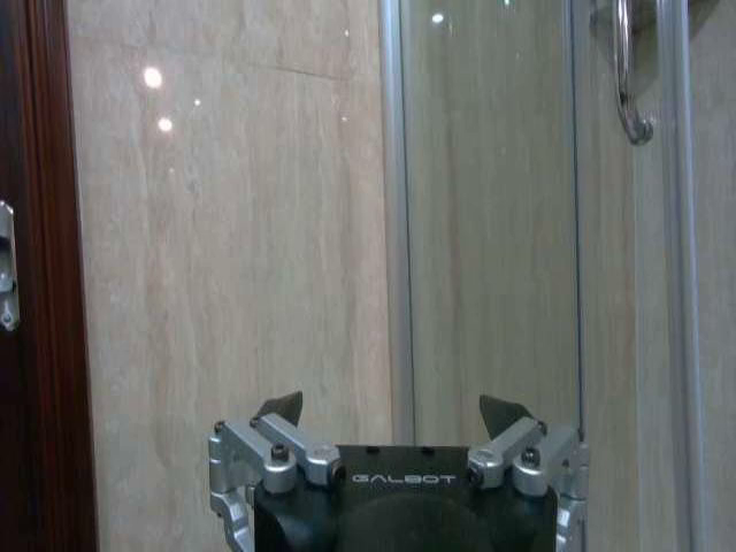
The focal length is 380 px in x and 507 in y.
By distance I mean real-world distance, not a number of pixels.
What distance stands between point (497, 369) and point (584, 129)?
10.62 inches

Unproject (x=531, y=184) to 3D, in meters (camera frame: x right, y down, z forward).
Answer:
(0.208, -0.093, 0.491)

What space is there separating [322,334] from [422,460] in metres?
0.595

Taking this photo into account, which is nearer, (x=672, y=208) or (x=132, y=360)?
(x=672, y=208)

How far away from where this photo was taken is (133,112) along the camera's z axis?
583 millimetres

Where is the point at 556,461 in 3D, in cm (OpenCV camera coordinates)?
(6.2, 4.7, 12.8)

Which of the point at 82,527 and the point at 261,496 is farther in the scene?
the point at 82,527

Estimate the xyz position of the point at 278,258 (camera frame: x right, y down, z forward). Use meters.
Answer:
(-0.170, -0.029, 0.679)

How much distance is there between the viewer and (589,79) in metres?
0.415

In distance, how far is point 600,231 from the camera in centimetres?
41.9

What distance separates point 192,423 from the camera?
0.622m

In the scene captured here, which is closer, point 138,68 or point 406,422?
point 138,68

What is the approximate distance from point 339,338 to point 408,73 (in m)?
0.413

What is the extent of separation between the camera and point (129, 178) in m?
0.581

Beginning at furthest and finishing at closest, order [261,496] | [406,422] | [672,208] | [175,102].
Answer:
1. [406,422]
2. [175,102]
3. [672,208]
4. [261,496]

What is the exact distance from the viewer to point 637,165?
1.286 feet

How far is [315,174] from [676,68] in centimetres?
53.0

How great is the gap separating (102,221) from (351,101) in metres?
0.448

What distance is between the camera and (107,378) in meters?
0.571

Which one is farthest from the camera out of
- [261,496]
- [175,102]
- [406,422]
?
[406,422]

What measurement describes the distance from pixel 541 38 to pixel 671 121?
17.0 centimetres

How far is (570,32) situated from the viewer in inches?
16.94

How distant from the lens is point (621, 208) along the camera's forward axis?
1.328 feet
